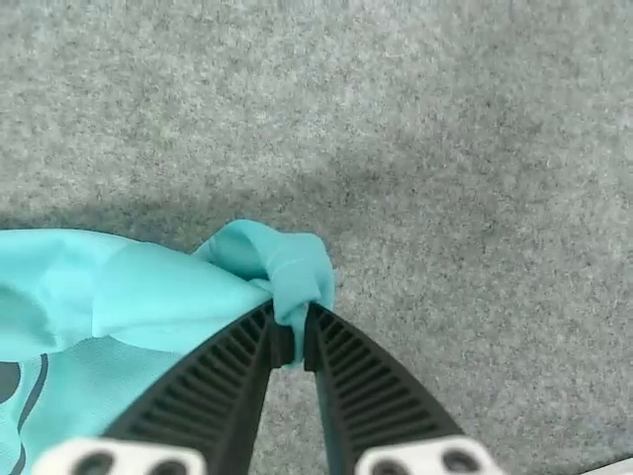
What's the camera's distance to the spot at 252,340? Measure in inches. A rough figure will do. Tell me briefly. The spot at 252,340 is at a depth of 4 in.
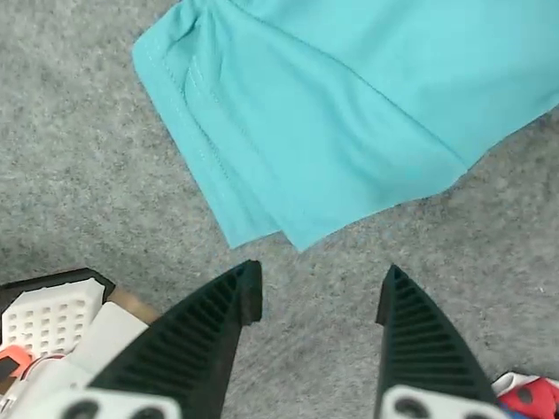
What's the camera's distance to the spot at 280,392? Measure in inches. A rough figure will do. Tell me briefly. The spot at 280,392 is at a depth of 11 in.
